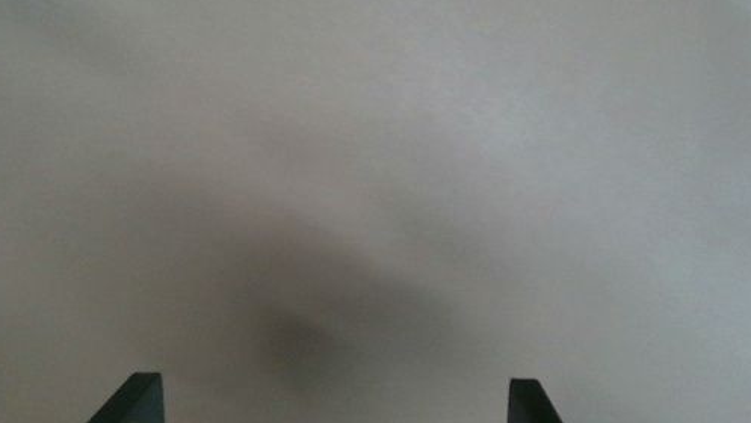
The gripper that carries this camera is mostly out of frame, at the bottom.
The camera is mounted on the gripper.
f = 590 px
**Question:** Compute the up-down displacement of the fabric at 343,126 from the gripper's pointing axis in the gripper's frame.
**Answer:** 0.085m up

**Question:** Along the direction of approach, how far does the fabric at 343,126 lie ahead of the tips?
**Answer:** 0.268m

